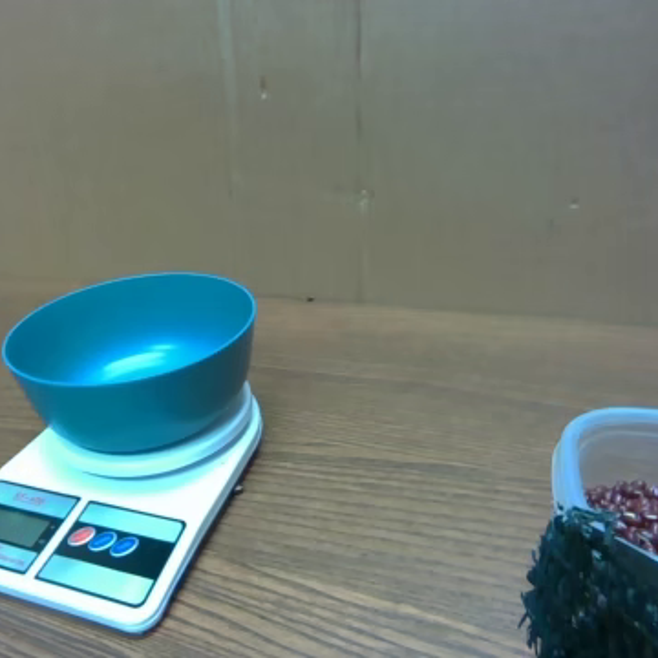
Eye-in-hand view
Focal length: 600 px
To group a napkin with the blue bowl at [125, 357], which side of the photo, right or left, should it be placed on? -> Left
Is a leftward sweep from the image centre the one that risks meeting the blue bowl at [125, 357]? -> Yes
